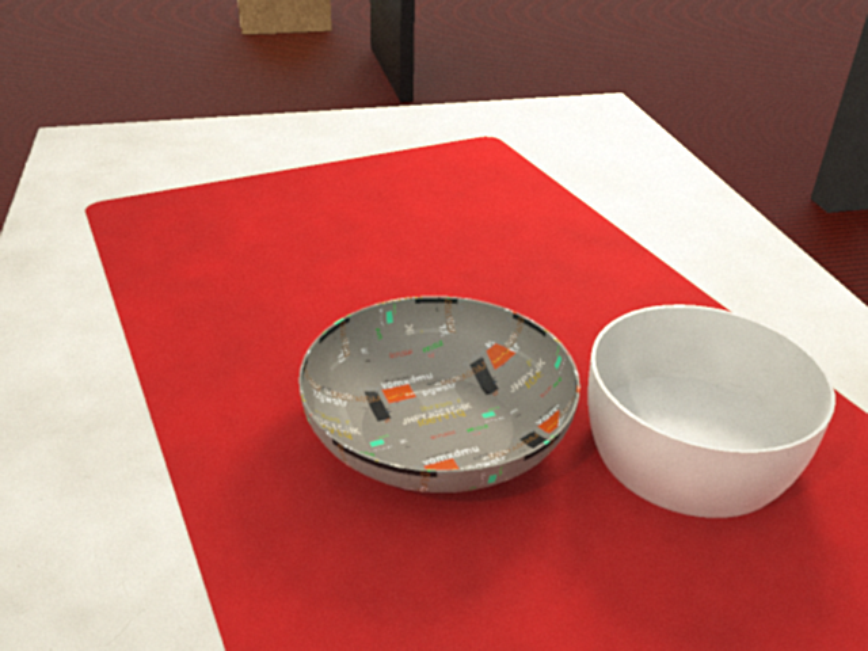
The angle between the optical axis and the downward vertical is 55°.
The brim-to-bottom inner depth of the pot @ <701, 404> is 1.6 in.
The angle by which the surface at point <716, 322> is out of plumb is 1°.
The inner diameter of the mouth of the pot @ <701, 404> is 4.1 in.
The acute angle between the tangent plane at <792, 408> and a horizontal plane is 78°.
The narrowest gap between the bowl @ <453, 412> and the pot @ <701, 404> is 0.2 in.
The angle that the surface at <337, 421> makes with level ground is 34°.
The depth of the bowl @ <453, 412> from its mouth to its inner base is 1.3 in.
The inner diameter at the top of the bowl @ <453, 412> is 5.1 in.
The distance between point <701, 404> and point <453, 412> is 4.9 in.
